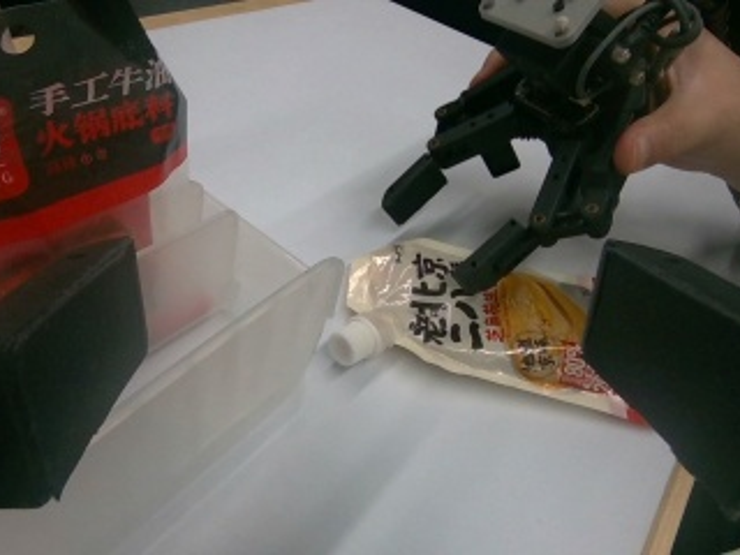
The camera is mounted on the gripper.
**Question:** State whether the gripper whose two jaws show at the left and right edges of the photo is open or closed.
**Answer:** The gripper is open, with its jaws wide apart.

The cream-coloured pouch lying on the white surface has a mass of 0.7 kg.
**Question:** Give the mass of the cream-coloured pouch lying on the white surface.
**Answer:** 0.7 kg

**Question:** depth from camera for the surface at column 484, row 405
**Answer:** 23.8 cm

**Question:** Judge whether the surface at column 237, row 297 lies more than 40 cm away from the camera.
**Answer:** no

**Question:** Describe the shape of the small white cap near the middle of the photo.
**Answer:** The white cap is a short cylinder.

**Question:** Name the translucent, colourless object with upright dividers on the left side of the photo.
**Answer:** A divided plastic container

